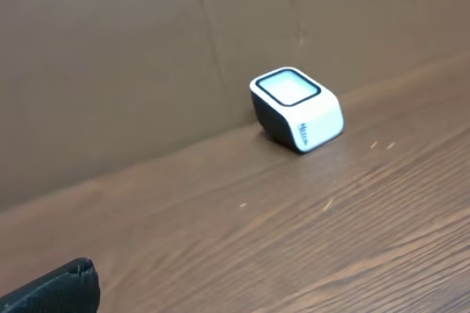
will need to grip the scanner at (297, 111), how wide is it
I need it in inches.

4.3 in

